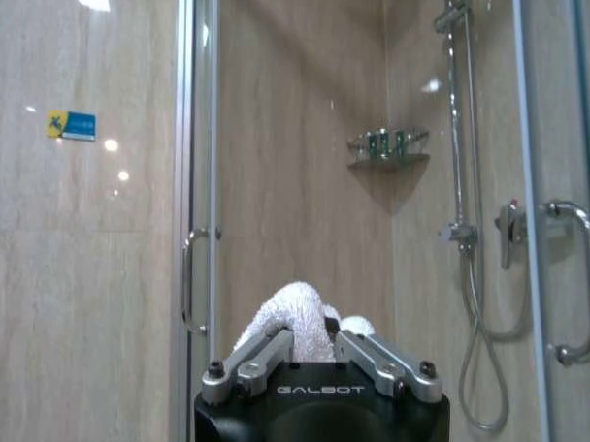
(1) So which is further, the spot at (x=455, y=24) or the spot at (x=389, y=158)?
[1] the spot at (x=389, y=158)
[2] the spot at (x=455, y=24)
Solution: [1] the spot at (x=389, y=158)
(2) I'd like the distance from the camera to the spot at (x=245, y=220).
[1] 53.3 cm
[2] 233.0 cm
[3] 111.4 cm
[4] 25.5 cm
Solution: [3] 111.4 cm
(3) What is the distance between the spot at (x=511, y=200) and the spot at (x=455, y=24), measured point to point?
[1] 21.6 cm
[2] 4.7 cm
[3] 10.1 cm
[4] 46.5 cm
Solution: [4] 46.5 cm
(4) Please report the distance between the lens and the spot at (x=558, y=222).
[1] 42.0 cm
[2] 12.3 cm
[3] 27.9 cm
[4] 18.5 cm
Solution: [1] 42.0 cm
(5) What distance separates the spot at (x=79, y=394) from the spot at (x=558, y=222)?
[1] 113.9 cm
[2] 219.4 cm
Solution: [1] 113.9 cm
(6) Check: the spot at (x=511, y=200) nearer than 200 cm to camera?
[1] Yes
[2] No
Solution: [1] Yes
